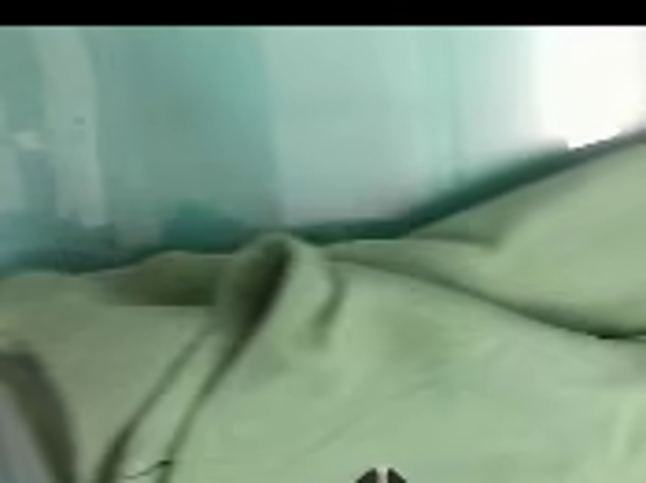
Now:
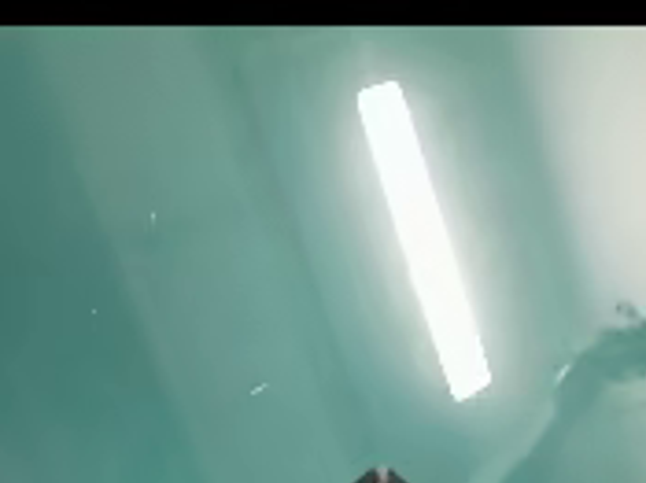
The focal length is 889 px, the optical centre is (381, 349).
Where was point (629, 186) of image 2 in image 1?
out of view
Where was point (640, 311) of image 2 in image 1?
out of view
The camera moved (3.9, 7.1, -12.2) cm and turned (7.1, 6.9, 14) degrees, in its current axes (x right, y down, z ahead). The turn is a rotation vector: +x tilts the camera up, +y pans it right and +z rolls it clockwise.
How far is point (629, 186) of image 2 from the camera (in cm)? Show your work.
Same point in image 1: out of view, so can't triangulate
Depth ≈ 59.4 cm
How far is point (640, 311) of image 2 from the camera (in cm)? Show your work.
Same point in image 1: out of view, so can't triangulate
Depth ≈ 60.6 cm
